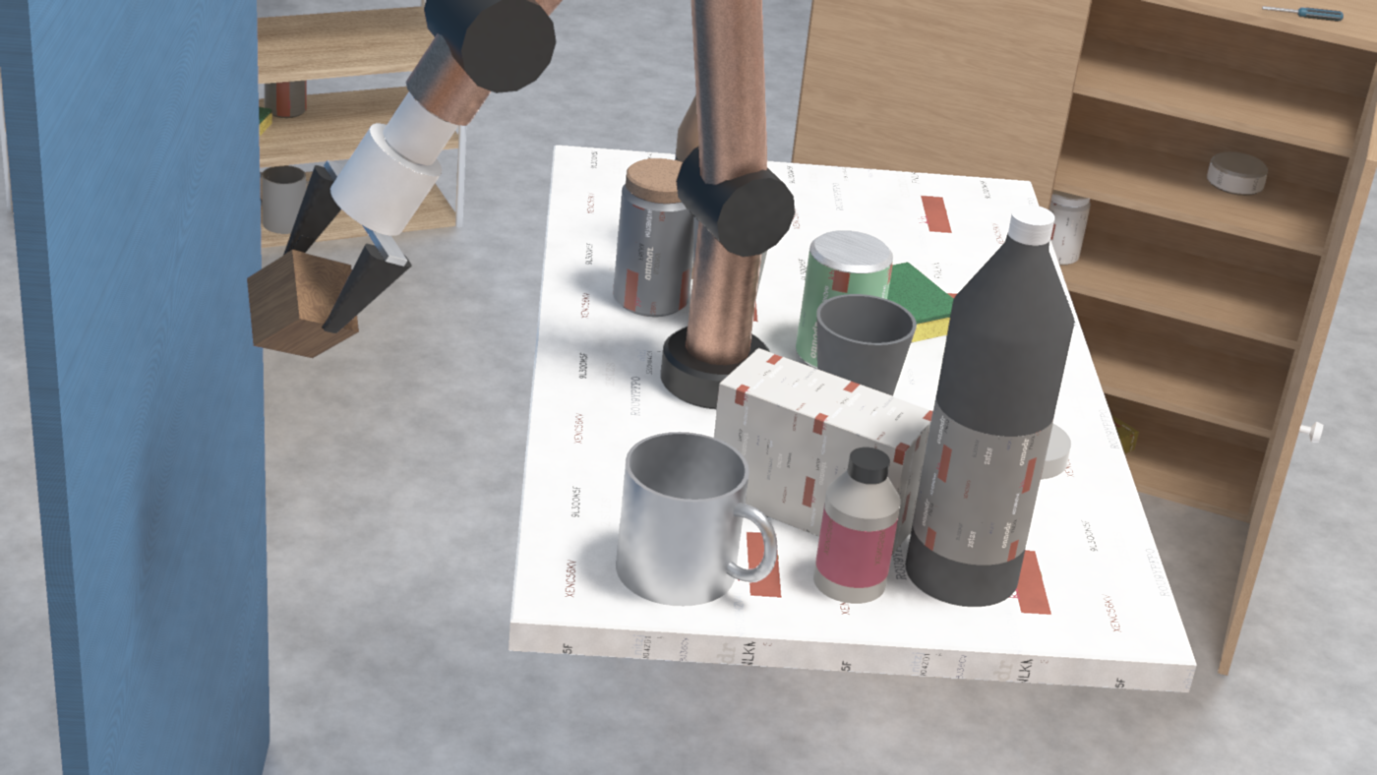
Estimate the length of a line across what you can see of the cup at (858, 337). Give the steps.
Real size ≈ 7.9 cm
Edge pixels: (816, 323), (907, 353)
Size in pixels = √((907 - 816)² + (353 - 323)²) = 96 px
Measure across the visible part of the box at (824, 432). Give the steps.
Real size ≈ 12.2 cm
Edge pixels: (791, 525), (843, 379)
Size in pixels = √((843 - 791)² + (525 - 379)²) = 155 px
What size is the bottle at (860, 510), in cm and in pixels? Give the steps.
Real size ≈ 12.1 cm
Edge pixels: (846, 602), (871, 447)
Size in pixels = √((871 - 846)² + (602 - 447)²) = 157 px
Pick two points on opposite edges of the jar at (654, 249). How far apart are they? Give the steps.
Real size ≈ 14.3 cm
Edge pixels: (649, 316), (662, 158)
Size in pixels = √((662 - 649)² + (316 - 158)²) = 159 px
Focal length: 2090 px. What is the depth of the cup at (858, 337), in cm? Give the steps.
Depth = focal length · real size / size in pixels = 2090 · 7.9 / 96 = 172.0 cm
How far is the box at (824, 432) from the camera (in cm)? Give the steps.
Depth = focal length · real size / size in pixels = 2090 · 12.2 / 155 = 164.5 cm
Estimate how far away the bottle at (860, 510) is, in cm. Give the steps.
Depth = focal length · real size / size in pixels = 2090 · 12.1 / 157 = 161.1 cm
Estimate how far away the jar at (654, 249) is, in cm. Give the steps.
Depth = focal length · real size / size in pixels = 2090 · 14.3 / 159 = 188.0 cm
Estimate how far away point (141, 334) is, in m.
1.66
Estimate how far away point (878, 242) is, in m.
1.84
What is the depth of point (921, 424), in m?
1.60
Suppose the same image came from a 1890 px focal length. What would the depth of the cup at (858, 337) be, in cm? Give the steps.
Depth = focal length · real size / size in pixels = 1890 · 7.9 / 96 = 155.5 cm
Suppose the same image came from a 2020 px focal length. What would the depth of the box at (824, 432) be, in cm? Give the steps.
Depth = focal length · real size / size in pixels = 2020 · 12.2 / 155 = 159.0 cm
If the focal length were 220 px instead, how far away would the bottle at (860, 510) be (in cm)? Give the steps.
Depth = focal length · real size / size in pixels = 220 · 12.1 / 157 = 17.0 cm
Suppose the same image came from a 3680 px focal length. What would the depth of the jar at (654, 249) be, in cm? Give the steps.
Depth = focal length · real size / size in pixels = 3680 · 14.3 / 159 = 331.0 cm
